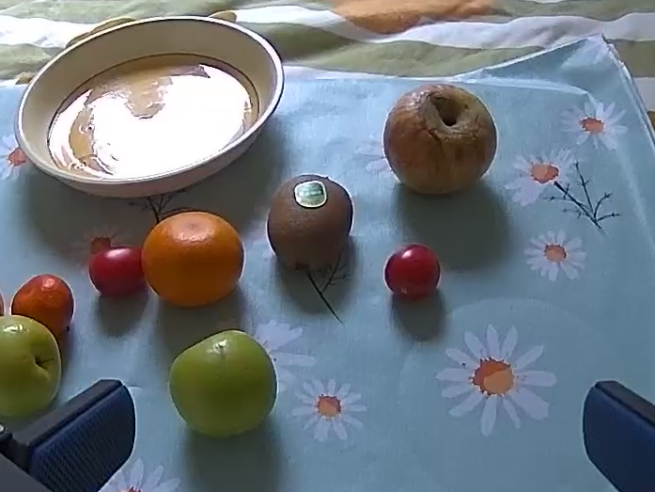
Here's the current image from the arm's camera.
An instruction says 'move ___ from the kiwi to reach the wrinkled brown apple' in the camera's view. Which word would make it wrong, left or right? left
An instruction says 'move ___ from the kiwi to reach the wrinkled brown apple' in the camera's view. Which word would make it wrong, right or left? left
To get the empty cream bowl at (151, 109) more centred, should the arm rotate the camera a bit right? no
